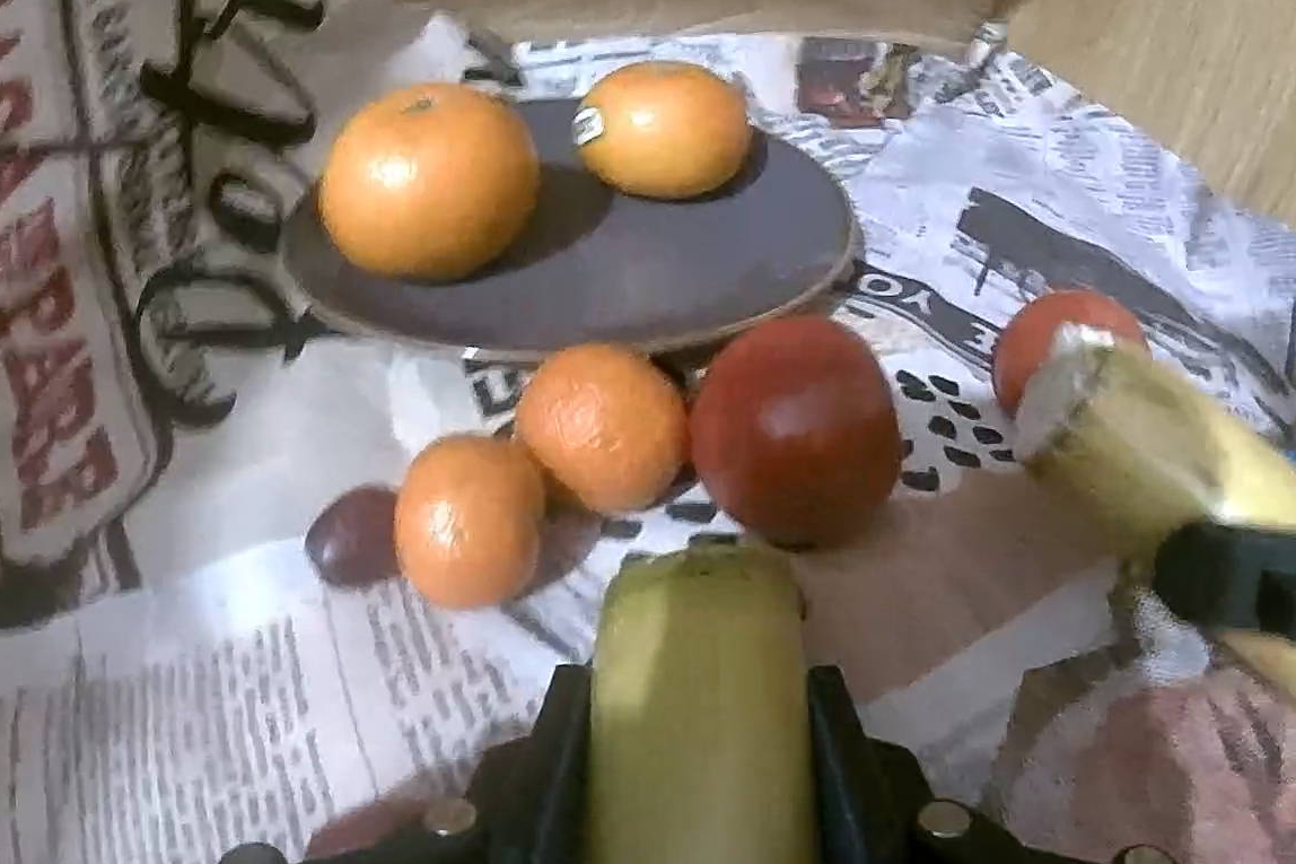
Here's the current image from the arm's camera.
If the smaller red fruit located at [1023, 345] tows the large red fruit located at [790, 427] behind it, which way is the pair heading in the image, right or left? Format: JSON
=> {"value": "right"}
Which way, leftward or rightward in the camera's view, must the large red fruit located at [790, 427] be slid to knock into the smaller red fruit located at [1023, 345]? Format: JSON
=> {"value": "rightward"}
